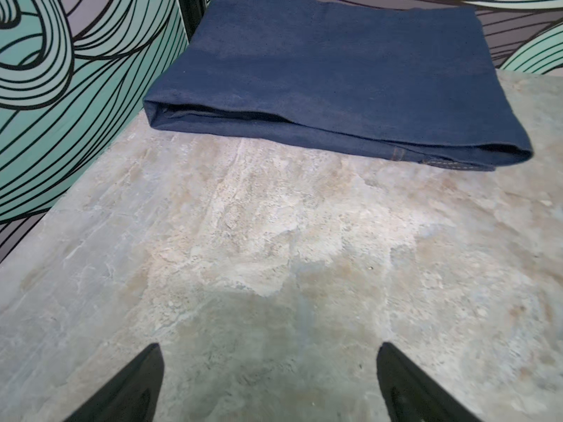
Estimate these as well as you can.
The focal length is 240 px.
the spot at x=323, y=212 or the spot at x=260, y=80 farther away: The spot at x=260, y=80.
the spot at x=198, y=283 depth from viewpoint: 156 mm.
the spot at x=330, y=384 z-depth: 130 mm.
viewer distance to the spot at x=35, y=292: 148 mm.
